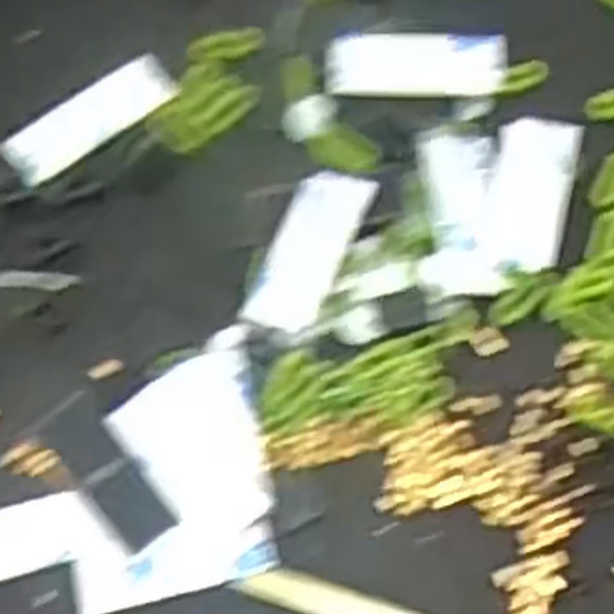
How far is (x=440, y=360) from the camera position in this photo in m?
0.325

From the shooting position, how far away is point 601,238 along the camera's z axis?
33.3 cm

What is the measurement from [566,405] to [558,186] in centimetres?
6.9

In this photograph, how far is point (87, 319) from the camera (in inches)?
13.50

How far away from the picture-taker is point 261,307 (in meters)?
0.334

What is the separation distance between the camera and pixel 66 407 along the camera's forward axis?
33.1 centimetres

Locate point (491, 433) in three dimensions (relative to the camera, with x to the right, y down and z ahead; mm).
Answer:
(53, 36, 314)

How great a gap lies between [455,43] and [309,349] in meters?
0.109

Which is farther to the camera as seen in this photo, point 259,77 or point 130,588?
point 259,77

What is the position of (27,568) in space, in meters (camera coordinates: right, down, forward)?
(-0.078, 0.073, 0.313)

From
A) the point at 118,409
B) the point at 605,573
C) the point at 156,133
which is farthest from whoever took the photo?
the point at 156,133

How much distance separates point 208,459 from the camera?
317 mm

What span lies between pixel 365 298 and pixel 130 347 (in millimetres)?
72

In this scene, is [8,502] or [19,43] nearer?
[8,502]

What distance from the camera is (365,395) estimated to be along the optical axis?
0.321m

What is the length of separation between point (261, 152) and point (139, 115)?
1.67 inches

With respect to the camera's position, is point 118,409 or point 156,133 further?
point 156,133

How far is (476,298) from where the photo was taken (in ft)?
1.085

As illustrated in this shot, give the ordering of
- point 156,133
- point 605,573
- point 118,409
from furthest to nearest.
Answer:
1. point 156,133
2. point 118,409
3. point 605,573

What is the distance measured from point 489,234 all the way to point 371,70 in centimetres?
6.5

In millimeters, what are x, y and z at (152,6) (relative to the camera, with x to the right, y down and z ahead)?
(-50, -97, 384)

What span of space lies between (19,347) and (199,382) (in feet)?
0.186

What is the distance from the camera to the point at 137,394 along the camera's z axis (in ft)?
1.081
